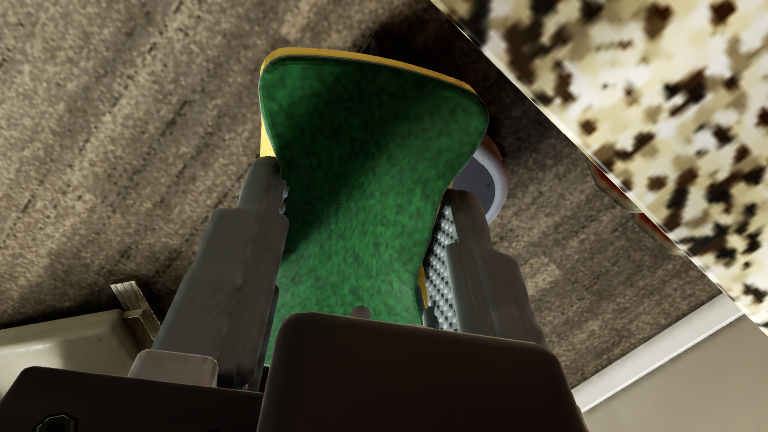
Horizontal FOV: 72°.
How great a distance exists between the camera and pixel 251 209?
0.400 feet

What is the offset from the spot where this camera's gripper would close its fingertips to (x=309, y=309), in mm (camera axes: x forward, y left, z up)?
(0, 16, -29)

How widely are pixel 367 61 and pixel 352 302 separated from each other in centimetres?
7.0

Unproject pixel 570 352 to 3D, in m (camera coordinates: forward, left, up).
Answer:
(1.554, -0.550, -0.403)

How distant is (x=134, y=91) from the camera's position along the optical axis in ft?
3.749

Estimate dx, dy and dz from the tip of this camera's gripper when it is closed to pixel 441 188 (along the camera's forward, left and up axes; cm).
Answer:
(-1.7, -2.2, 0.7)

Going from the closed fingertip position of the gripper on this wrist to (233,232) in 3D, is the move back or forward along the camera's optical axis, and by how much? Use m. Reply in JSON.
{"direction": "back", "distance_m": 0.045}

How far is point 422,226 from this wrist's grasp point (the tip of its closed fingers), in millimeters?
22

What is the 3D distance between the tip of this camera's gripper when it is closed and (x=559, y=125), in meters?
0.098

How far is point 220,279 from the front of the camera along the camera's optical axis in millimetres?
101

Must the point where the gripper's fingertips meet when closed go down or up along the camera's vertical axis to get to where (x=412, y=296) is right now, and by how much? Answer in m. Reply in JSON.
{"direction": "down", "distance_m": 0.024}

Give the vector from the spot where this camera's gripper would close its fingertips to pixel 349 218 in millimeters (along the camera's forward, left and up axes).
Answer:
(-10, 3, -2)

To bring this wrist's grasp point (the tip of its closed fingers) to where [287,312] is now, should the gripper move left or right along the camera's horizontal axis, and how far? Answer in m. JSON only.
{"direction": "left", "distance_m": 0.022}

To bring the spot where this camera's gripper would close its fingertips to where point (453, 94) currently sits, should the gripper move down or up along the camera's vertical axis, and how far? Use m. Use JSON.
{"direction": "up", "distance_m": 0.030}

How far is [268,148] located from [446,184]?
2.17 inches

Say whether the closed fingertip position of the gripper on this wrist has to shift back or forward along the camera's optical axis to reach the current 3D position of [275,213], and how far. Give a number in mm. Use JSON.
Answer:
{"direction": "back", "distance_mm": 34}

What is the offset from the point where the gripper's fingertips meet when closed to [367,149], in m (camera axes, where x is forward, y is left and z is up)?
(-0.018, -0.002, 0.017)

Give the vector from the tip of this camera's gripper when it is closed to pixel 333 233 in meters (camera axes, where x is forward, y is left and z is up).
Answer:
(-0.009, 0.008, -0.006)

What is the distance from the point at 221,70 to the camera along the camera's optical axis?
1.120 m

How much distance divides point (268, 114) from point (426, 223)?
5.1 cm
